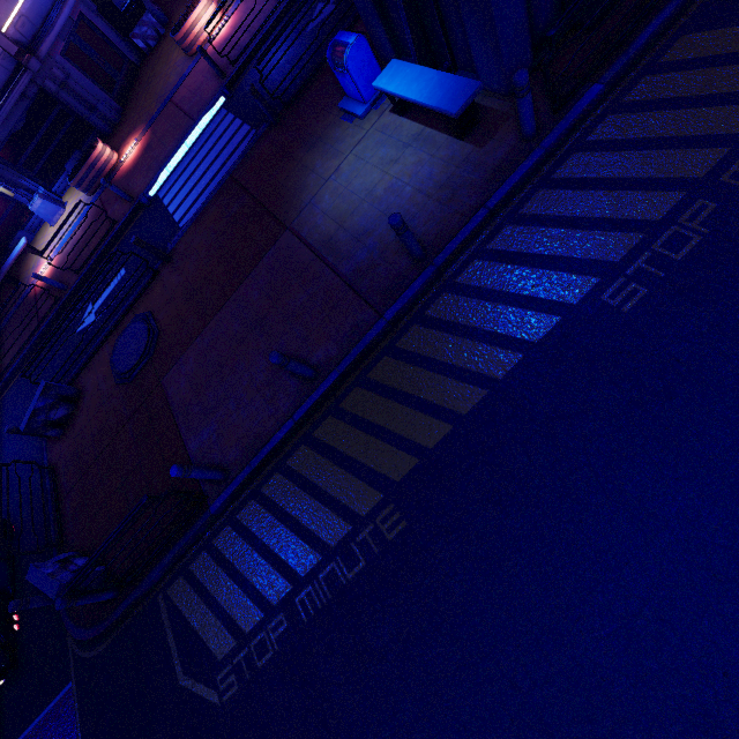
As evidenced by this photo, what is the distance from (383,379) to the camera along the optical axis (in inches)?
251

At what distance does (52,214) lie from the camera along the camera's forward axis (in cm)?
1733

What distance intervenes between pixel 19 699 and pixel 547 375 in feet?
44.3

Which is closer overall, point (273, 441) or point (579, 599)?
point (579, 599)

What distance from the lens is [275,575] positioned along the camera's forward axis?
6262 millimetres

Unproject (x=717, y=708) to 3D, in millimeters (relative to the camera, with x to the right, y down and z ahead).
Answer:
(3294, 3207, 3496)

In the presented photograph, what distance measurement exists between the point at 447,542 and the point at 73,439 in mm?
11069

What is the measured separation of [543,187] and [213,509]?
8218 millimetres

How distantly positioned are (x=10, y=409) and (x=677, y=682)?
19673mm

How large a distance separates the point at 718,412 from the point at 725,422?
11cm

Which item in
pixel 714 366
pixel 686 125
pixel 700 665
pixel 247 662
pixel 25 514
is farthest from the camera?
pixel 25 514

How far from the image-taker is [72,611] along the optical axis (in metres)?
8.31

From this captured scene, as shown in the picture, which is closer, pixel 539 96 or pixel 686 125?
pixel 686 125

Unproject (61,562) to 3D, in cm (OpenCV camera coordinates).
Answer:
(-685, 431, 823)

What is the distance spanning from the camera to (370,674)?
5.07m

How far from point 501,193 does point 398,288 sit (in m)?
2.26

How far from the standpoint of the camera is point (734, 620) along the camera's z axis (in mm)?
3607

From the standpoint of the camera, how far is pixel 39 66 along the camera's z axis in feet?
48.6

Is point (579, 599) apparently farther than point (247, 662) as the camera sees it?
No

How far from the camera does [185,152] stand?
1312 centimetres

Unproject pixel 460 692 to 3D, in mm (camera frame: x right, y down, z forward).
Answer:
(1108, 3944, 4516)

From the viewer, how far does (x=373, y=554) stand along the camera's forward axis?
5.55 meters

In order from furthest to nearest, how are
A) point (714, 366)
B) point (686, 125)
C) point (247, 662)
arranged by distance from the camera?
point (247, 662), point (686, 125), point (714, 366)
